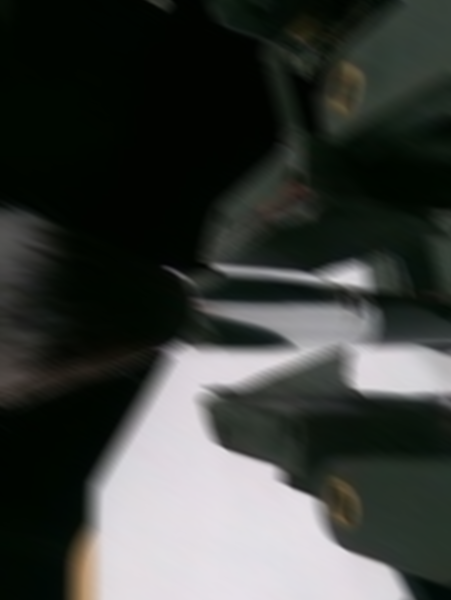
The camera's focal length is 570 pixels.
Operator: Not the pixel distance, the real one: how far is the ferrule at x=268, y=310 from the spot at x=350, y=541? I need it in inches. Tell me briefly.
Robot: About 1.5 inches apart.
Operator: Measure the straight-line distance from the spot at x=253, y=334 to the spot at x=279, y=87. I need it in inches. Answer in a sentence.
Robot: It comes to 5.3 inches.
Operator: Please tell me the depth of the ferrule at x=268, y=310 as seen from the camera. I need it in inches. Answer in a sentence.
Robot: It's about 3.6 inches away.
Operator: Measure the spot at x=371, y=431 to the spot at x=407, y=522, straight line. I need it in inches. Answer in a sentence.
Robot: They're about 0.8 inches apart.
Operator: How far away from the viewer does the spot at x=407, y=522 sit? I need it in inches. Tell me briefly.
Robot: About 2.2 inches from the camera.
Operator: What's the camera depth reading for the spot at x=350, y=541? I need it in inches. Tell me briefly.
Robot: 2.5 inches from the camera.
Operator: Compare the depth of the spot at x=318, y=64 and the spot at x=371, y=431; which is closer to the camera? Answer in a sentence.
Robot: That would be the spot at x=371, y=431.
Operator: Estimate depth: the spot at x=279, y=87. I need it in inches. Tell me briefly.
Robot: About 7.9 inches from the camera.
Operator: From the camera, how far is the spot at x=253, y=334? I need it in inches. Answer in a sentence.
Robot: The camera is 3.5 inches from the spot at x=253, y=334.
